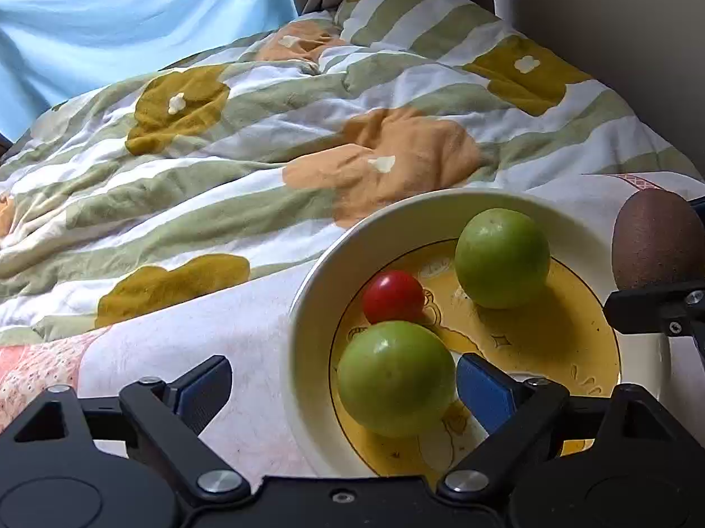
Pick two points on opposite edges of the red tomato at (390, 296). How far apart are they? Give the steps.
True size ~ 3.3 cm
Edges: (362, 298), (424, 295)
Size in the image = sqrt((424 - 362)**2 + (298 - 295)**2) = 62 px
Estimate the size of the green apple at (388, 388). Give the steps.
True size ~ 5.1 cm
Edges: (362, 425), (429, 331)
Size in the image = sqrt((429 - 362)**2 + (425 - 331)**2) = 115 px
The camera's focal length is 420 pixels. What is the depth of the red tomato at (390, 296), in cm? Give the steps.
Depth = focal length * true size / size in the image = 420 * 3.3 / 62 = 22.4 cm
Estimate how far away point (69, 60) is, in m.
1.036
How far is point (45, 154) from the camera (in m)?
0.866
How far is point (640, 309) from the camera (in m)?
0.125
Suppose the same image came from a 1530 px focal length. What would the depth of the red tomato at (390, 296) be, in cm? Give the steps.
Depth = focal length * true size / size in the image = 1530 * 3.3 / 62 = 81.4 cm
